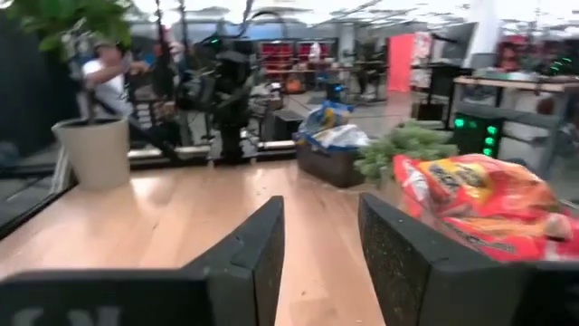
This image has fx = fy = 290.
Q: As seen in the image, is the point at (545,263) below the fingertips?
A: Yes.
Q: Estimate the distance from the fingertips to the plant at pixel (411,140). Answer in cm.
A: Distance is 38cm.
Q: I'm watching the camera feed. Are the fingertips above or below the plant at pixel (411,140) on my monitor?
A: In the picture, the fingertips are below the plant at pixel (411,140).
